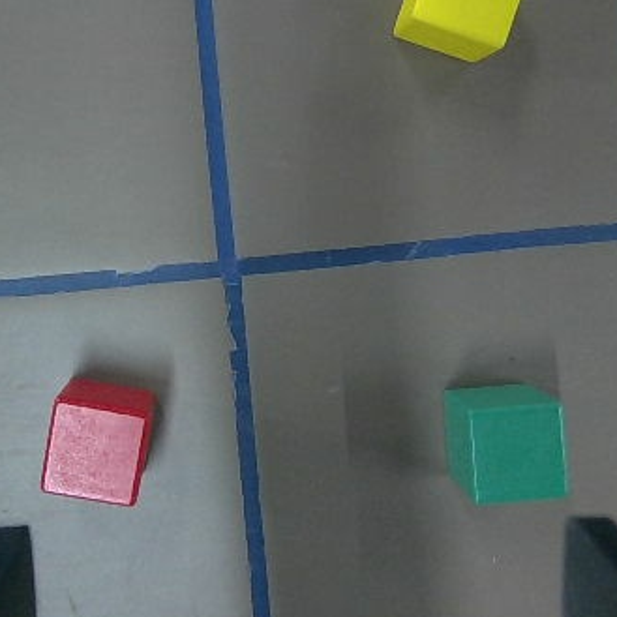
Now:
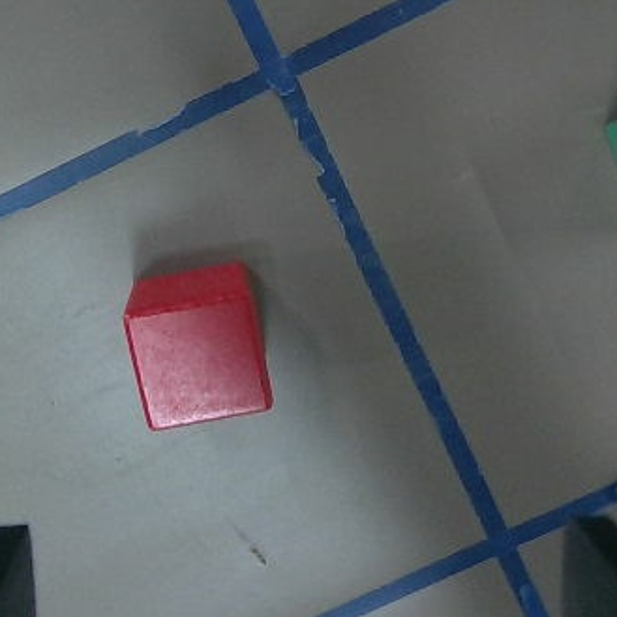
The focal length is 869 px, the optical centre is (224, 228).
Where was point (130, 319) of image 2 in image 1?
[59, 403]
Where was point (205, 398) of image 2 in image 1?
[89, 481]
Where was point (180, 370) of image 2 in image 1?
[79, 453]
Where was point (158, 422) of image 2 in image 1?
[48, 486]
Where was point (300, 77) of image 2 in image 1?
[244, 277]
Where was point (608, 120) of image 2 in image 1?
[447, 387]
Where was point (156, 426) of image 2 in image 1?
[45, 489]
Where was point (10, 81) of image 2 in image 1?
[41, 205]
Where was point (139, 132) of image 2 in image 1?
[117, 273]
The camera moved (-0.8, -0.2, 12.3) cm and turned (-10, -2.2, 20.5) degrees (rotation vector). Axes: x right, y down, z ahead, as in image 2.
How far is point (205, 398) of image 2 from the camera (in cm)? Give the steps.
In image 1: (89, 481)
Lens distortion: small
With the camera's turn undone = (89, 481) rotated by (10, 2.2, -20.5) degrees = (194, 349)
Disparity in y = 349 - 398 = -49 px
Pixels from centre = 349 - 228 = 121 px
Depth = (focal length × move down - pixels from centre × move ahead) / disparity = (869 × (-0.2) - 121 × 12.3) / (-49) = (-173.8 - 1488.3) / (-49) = -1662.1 / (-49) = 33.9 cm
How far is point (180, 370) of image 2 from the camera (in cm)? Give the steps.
In image 1: (79, 453)
Lens distortion: small
With the camera's turn undone = (79, 453) rotated by (10, 2.2, -20.5) degrees = (175, 328)
Disparity in y = 328 - 370 = -42 px
Pixels from centre = 328 - 228 = 100 px
Depth = (focal length × move down - pixels from centre × move ahead) / disparity = (869 × (-0.2) - 100 × 12.3) / (-42) = (-173.8 - 1230) / (-42) = -1403.8 / (-42) = 33.4 cm
